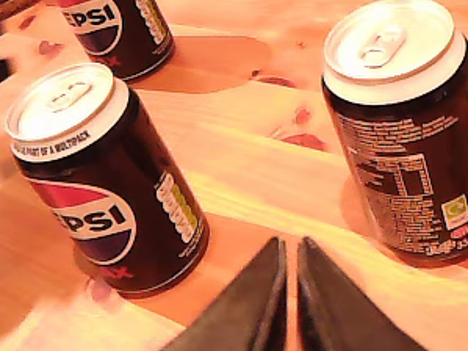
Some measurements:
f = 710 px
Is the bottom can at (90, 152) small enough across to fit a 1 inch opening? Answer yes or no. No.
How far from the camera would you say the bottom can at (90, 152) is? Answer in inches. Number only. 12.3
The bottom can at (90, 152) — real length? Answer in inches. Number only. 4.8
